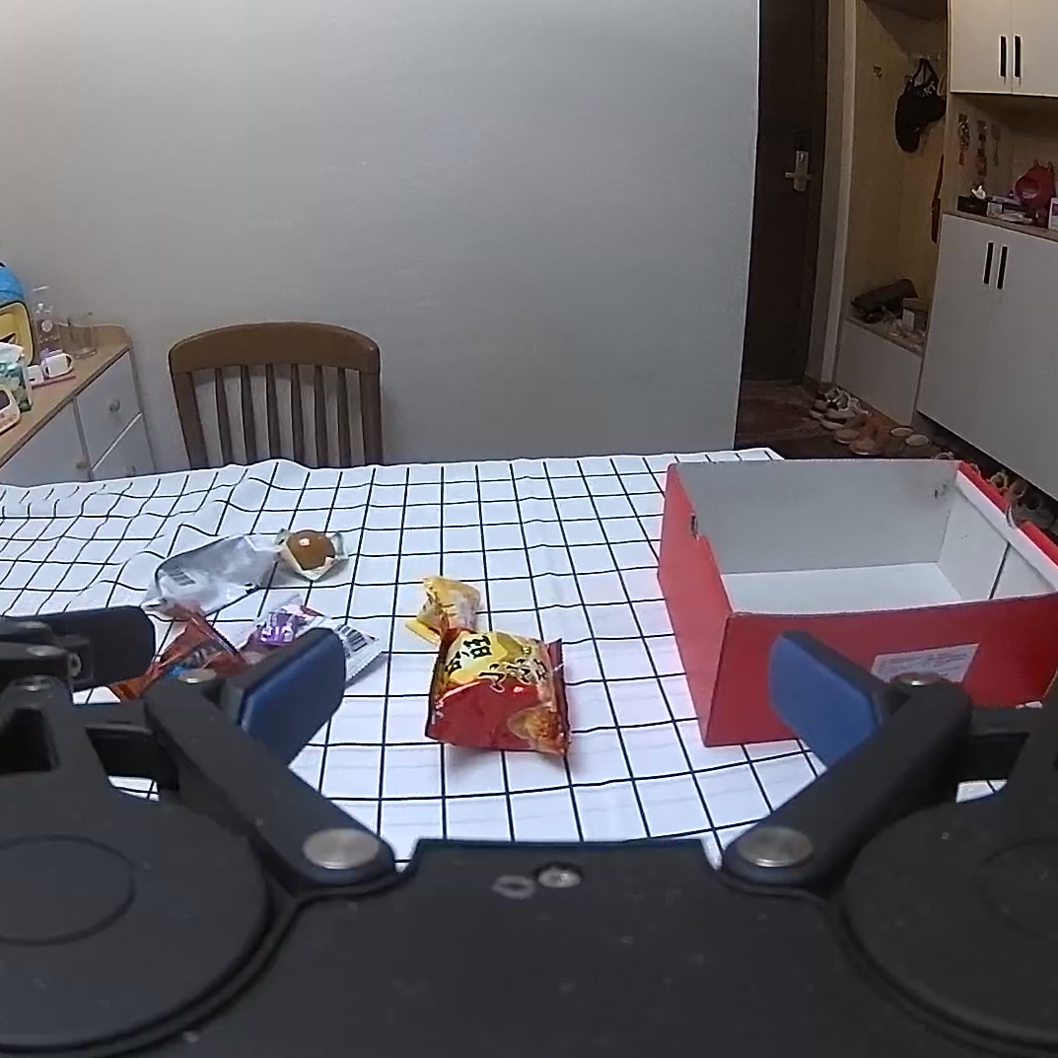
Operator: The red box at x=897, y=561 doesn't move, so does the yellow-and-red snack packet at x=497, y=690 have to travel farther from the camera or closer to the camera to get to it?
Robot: farther
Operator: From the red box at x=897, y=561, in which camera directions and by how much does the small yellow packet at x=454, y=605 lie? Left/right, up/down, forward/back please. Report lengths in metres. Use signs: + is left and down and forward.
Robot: (+0.389, +0.014, -0.097)
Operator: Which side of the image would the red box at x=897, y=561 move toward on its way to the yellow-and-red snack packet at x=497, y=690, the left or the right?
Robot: left
